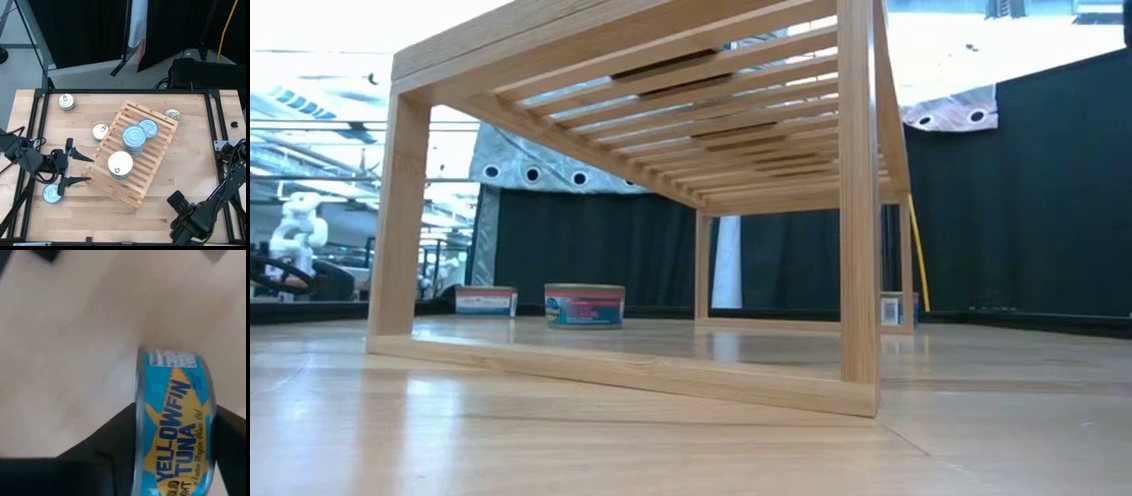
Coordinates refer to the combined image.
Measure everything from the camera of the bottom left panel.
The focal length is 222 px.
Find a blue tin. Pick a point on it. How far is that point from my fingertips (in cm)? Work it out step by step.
Where the fingertips would meet: at (177, 411), depth ~ 10.9 cm
Blue tin: at (175, 421), depth ~ 8.5 cm
Ahead = object depth - fingertip depth = 8.5 - 10.9 = -2.4 cm
Right of the fingertips ~ -0.3 cm
Down from the fingertips ~ 0.0 cm
Total distance = sqrt(ahead**2 + right**2 + down**2) = sqrt((-2.4)**2 + (-0.3)**2 + 0.0**2) = 2.4 cm
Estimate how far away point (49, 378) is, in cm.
15.5
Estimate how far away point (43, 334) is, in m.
0.14
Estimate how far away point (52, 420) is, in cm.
17.2
